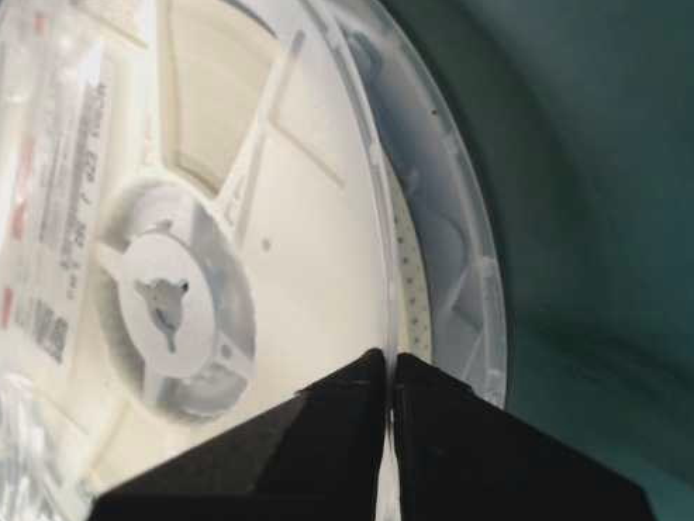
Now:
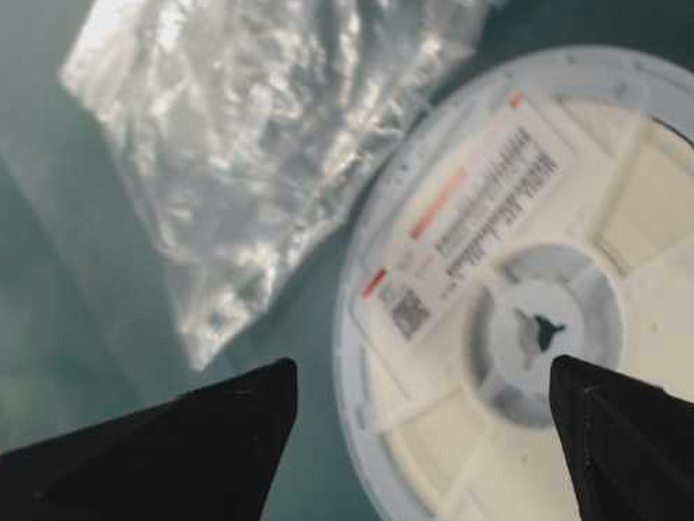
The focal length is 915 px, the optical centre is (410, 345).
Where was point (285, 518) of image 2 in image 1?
out of view
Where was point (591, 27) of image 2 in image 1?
out of view
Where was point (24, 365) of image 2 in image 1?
out of view
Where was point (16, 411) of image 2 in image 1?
out of view
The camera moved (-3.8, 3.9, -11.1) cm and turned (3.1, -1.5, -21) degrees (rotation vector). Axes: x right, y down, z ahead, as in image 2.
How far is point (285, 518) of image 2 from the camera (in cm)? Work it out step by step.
In image 1: out of view, so can't triangulate
Depth by eye ≈ 36.5 cm
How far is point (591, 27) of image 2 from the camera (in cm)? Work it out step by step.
In image 1: out of view, so can't triangulate
Depth by eye ≈ 28.1 cm
